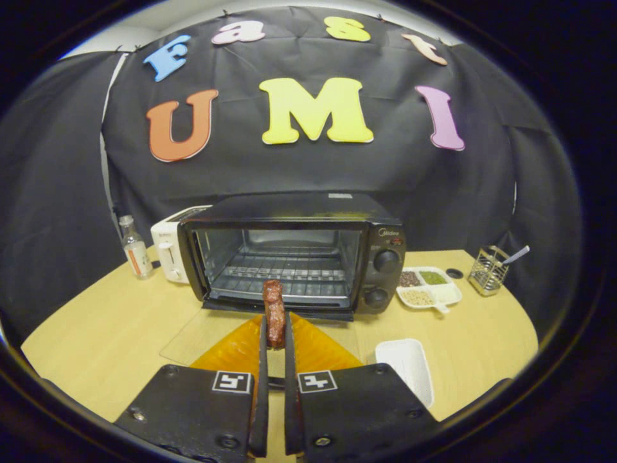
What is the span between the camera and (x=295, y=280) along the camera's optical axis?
39.2cm

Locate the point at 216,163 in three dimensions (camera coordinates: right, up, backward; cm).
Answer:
(-29.2, 26.1, -59.3)

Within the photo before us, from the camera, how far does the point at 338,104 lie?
1.782ft

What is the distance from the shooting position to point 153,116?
1.632ft

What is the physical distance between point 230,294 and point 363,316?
0.245 metres

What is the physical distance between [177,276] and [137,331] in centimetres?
17.8

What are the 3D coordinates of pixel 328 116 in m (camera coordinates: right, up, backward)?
(0.079, 0.416, -0.559)

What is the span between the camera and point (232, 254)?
43.2 cm

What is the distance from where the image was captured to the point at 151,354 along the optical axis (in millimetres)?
196

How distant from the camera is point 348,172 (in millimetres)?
611

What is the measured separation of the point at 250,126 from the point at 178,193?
14.50 inches

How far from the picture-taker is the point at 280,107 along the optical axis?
0.545m

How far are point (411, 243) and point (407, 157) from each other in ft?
1.104

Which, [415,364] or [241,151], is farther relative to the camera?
[241,151]

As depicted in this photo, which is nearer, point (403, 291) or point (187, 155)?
point (403, 291)

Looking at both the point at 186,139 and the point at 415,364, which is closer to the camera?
the point at 415,364

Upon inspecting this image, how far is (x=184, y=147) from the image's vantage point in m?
0.562

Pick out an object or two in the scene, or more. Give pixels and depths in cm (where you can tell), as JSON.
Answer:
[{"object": "small clear bottle", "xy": [135, 255]}, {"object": "white toaster", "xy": [170, 249], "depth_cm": 36.4}, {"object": "empty white tray", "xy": [407, 366], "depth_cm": 18.1}, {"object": "black toaster oven", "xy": [297, 254], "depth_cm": 48.7}, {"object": "pale wooden table", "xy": [105, 334]}, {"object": "orange mat", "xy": [310, 350], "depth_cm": 8.6}]
